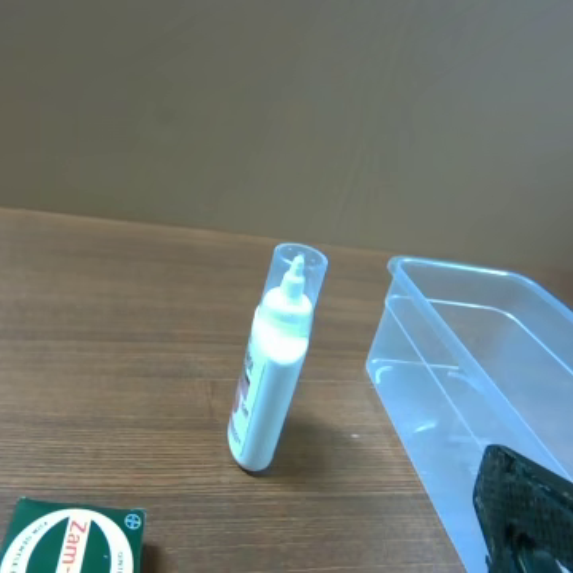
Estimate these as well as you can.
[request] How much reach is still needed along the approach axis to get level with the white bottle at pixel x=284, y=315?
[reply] 170 mm.
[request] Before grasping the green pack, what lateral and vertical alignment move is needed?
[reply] 72 mm left, 128 mm down.
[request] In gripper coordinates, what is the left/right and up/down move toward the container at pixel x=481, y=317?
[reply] 206 mm right, 136 mm down.
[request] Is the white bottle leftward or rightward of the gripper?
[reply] Right.
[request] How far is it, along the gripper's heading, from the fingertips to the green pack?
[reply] 84 mm.
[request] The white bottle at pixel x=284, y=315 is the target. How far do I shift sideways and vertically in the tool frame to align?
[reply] 29 mm right, 62 mm down.
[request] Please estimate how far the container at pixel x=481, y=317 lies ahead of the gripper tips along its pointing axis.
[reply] 298 mm.
